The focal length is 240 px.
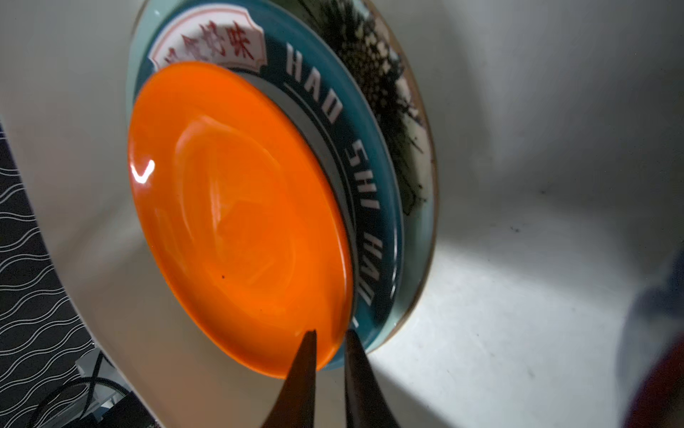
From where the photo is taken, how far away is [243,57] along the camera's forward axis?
0.10 m

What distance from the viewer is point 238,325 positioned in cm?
14.6

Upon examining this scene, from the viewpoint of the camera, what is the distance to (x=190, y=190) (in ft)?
0.45

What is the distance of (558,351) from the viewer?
3.68 inches

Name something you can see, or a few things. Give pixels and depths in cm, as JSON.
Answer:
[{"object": "orange plate", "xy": [237, 222], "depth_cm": 13.0}, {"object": "teal lettered plate", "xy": [373, 207], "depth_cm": 8.6}]

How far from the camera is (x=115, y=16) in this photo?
0.444 feet

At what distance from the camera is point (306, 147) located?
8.2 centimetres

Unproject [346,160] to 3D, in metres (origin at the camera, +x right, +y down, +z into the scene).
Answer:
(0.006, -0.016, 0.087)

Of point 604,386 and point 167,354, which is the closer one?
point 604,386

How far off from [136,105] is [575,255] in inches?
7.48

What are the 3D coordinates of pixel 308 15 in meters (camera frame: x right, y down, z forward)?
(-0.008, -0.063, 0.084)

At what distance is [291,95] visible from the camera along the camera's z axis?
0.307 feet

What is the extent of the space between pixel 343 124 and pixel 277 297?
9.1cm

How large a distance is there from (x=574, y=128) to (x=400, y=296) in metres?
0.07

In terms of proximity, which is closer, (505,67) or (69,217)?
(505,67)

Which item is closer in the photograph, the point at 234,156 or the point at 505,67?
the point at 505,67

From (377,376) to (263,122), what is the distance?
0.15m

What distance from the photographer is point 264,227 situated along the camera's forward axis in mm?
120
